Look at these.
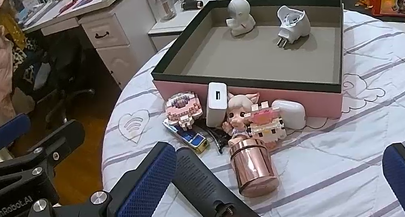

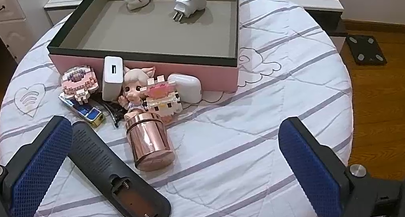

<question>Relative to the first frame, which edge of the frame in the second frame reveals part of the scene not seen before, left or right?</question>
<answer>right</answer>
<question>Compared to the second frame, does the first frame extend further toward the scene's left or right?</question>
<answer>left</answer>
